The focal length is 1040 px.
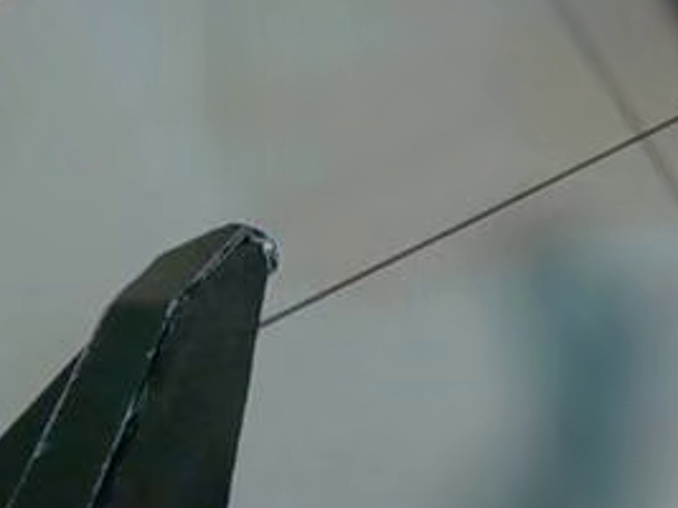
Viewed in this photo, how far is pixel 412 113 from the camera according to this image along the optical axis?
840 millimetres

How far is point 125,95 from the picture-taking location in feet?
2.737

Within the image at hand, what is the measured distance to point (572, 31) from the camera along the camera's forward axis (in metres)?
0.868

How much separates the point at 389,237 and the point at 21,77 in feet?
1.022

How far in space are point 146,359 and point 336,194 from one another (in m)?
0.740

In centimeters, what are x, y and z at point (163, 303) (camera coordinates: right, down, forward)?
(-1.5, 0.4, 9.2)

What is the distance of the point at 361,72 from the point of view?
846mm

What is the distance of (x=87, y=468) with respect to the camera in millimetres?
79

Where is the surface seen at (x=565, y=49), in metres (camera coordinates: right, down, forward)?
(0.194, -0.175, 0.864)

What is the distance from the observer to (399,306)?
2.646ft

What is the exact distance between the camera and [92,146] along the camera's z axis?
0.824 meters

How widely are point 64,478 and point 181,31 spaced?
0.803 m

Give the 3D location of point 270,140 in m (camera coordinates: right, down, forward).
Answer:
(-0.053, -0.090, 0.830)

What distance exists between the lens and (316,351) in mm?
797

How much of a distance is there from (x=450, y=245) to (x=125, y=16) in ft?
1.050

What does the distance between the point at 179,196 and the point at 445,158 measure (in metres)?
0.209

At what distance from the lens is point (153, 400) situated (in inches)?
3.37

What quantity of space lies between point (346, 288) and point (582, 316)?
0.612 feet
